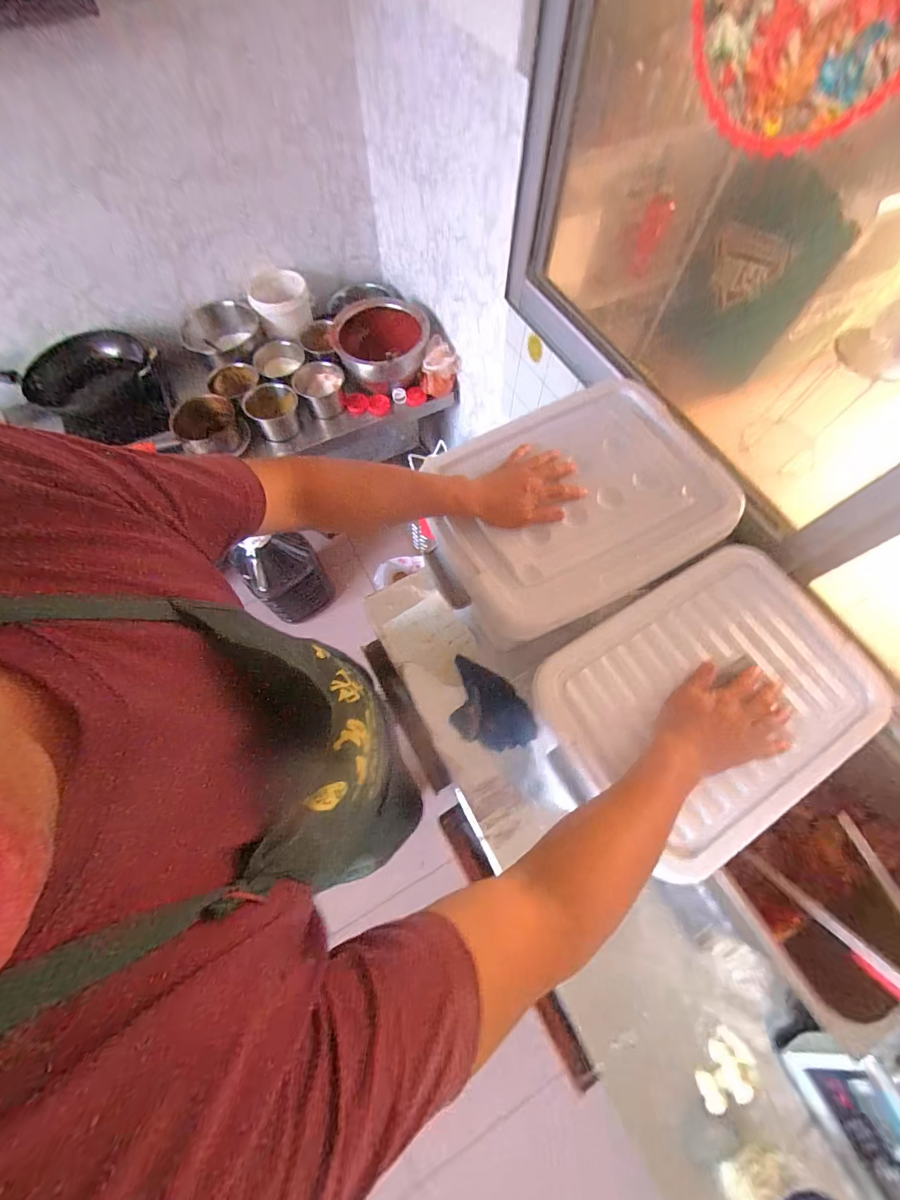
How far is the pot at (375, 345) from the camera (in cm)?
128.9
